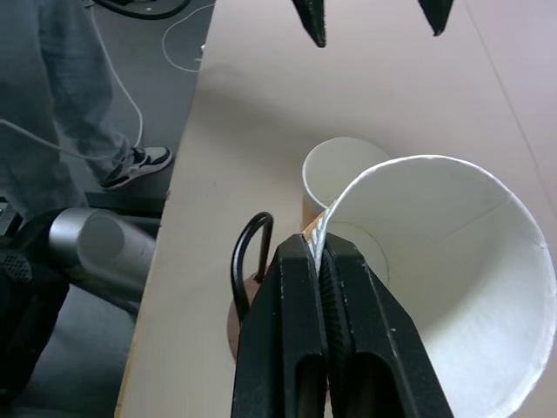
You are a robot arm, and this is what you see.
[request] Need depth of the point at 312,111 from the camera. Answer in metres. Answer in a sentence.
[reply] The distance from the camera to the point at 312,111 is 0.404 m.
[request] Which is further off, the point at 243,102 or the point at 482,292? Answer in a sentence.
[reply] When the point at 243,102 and the point at 482,292 are compared by camera distance, the farther is the point at 243,102.
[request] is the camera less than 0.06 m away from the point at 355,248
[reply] No.
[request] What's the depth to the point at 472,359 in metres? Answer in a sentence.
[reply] The estimated depth of the point at 472,359 from the camera is 0.098 m.
